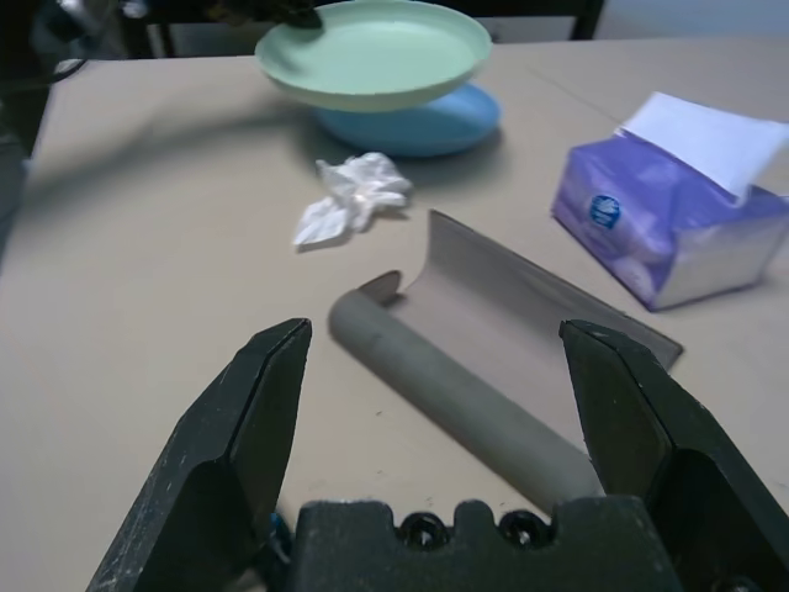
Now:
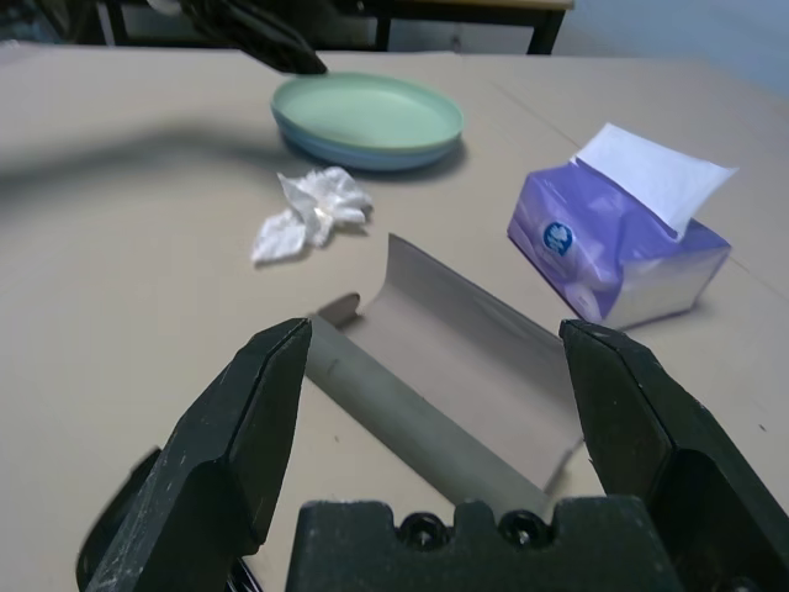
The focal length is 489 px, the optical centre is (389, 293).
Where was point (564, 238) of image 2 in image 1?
[611, 211]
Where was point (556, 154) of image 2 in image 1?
[601, 134]
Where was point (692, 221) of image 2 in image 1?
[754, 187]
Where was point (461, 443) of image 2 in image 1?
[509, 414]
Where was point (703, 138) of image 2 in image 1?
[763, 111]
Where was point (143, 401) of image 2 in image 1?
[191, 377]
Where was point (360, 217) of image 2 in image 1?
[401, 201]
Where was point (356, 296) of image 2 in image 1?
[397, 274]
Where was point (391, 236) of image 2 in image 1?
[432, 212]
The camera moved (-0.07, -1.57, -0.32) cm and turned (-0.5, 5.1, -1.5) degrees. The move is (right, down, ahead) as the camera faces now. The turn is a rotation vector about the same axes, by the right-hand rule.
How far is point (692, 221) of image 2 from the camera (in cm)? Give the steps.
Match in image 1: (754, 187)
Lens distortion: small
Without the rotation = (754, 187) rotated by (0.5, -5.1, 1.5) degrees = (693, 197)
Shift in y = 197 − 221 = -24 px
Pixels from centre = 197 − 293 = -96 px
Depth = (focal length × move down − pixels from centre × move ahead) / shift = (489 × (-1.57) − (-96) × (-0.32)) / (-24) = (-767.73 − 30.72) / (-24) = -798.45 / (-24) = 33.3 cm
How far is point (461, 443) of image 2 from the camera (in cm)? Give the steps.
Match in image 1: (509, 414)
Lens distortion: small
Without the rotation = (509, 414) rotated by (0.5, -5.1, 1.5) degrees = (460, 410)
Shift in y = 410 − 443 = -33 px
Pixels from centre = 410 − 293 = 117 px
Depth = (focal length × move down − pixels from centre × move ahead) / shift = (489 × (-1.57) − 117 × (-0.32)) / (-33) = (-767.73 − (-37.44)) / (-33) = -730.29 / (-33) = 22.1 cm
